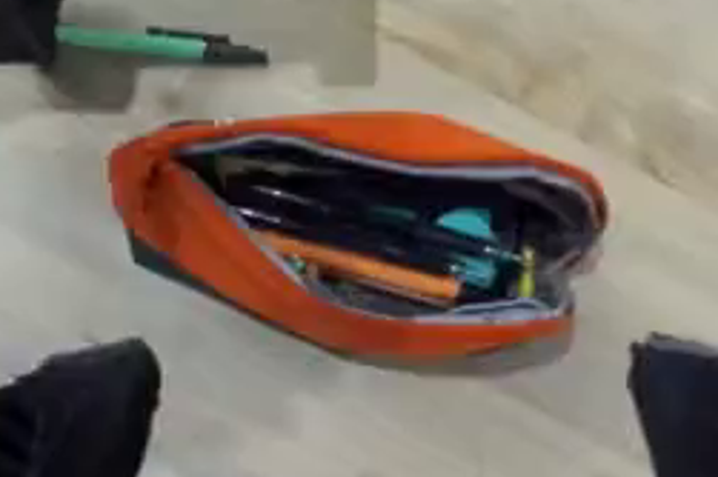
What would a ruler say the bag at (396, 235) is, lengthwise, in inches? 8.6 inches
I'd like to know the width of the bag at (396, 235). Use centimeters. 10.6 centimeters
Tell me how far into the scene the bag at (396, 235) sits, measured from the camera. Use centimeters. 50.0 centimeters
